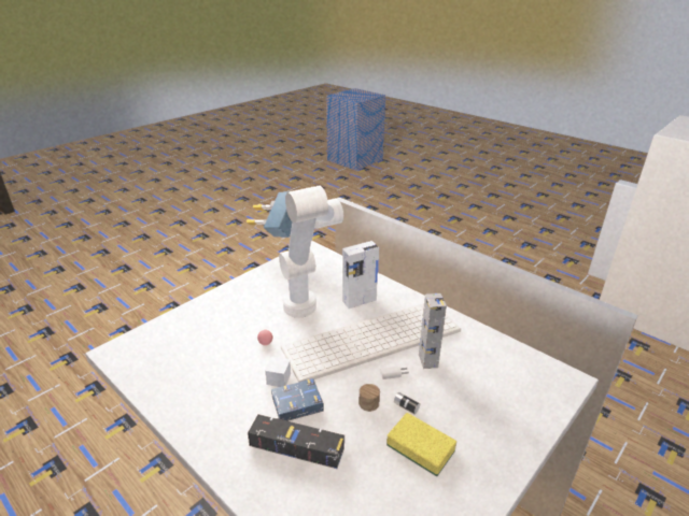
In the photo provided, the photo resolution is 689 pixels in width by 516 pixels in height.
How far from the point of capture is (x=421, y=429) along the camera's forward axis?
38.23 inches

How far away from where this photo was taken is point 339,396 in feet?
3.555

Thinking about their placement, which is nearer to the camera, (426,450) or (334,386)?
(426,450)

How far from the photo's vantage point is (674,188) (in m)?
2.083

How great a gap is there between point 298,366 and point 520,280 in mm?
624

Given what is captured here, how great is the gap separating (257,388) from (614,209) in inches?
88.94

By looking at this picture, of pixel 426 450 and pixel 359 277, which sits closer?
pixel 426 450

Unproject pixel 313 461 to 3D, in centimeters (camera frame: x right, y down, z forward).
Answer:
(-5.7, 38.2, 93.8)

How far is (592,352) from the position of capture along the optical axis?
1.255 meters

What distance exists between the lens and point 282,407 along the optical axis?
1.020m

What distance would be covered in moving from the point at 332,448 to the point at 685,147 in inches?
75.83

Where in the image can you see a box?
(360, 274)

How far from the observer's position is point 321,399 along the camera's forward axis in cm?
104.0

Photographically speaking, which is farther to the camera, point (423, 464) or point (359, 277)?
point (359, 277)

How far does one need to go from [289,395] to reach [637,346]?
6.420ft

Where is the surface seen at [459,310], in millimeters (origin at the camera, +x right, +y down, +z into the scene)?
(345, 157, 1507)

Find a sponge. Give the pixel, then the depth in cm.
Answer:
(421,443), 94.3 cm

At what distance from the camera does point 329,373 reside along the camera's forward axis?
3.717 feet

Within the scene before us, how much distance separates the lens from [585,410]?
133.7 cm
